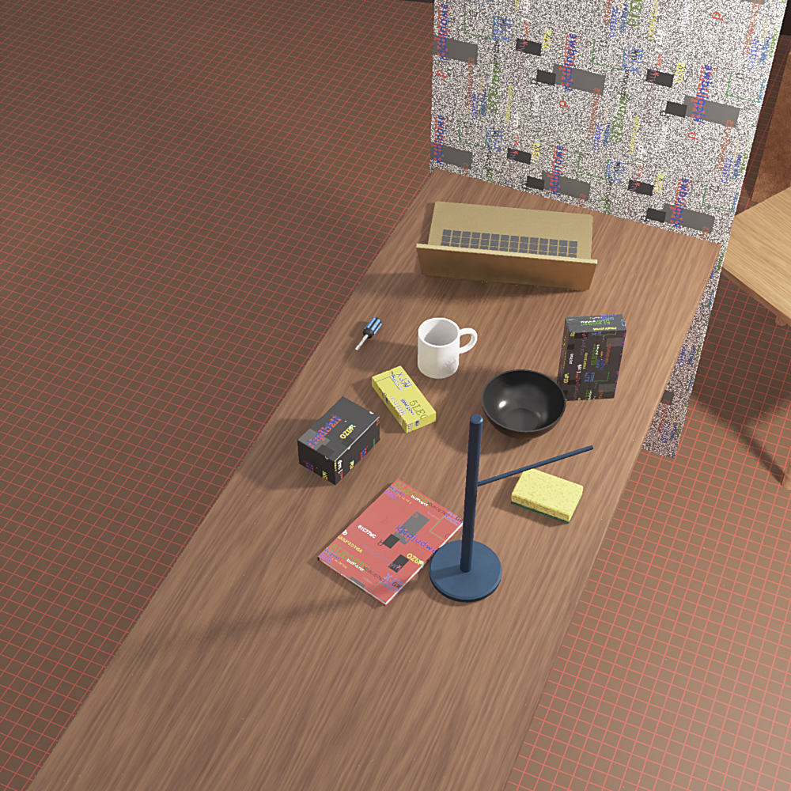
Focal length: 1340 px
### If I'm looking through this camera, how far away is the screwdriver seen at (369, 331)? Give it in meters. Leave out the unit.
2.44

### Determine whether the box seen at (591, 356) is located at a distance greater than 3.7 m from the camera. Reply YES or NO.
NO.

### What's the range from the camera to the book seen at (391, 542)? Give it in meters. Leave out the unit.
2.13

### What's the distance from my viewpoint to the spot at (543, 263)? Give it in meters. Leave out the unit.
2.38

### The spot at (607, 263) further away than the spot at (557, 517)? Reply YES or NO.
YES.

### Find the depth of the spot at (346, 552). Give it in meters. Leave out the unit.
2.12

